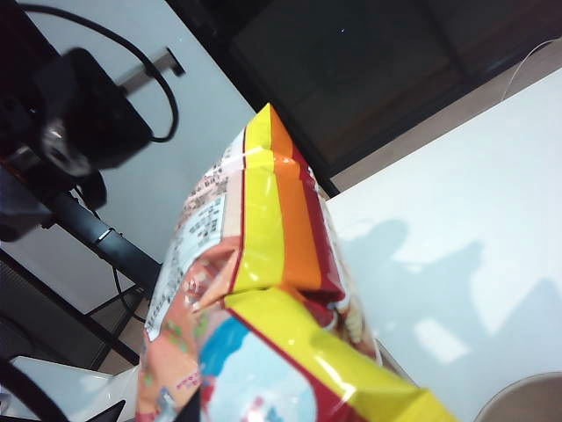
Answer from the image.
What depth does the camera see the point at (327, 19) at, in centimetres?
I'd say 246.5 cm.
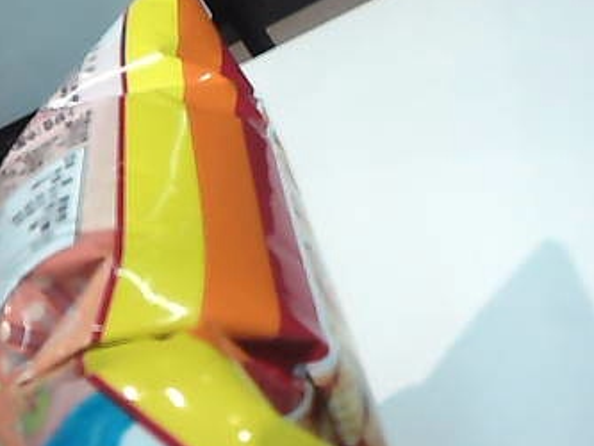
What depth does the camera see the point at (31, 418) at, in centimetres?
I'd say 9.2 cm.
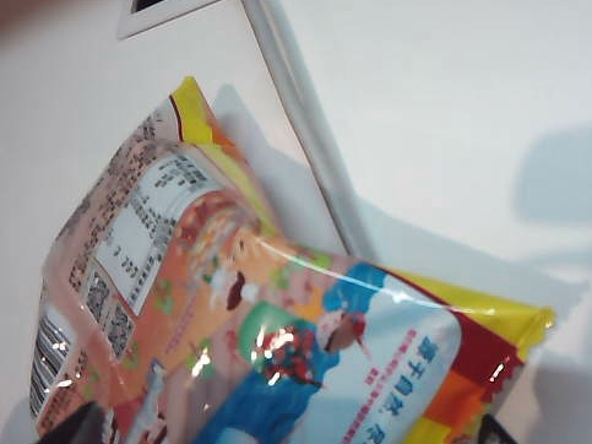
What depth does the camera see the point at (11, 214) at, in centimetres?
I'd say 38.5 cm.
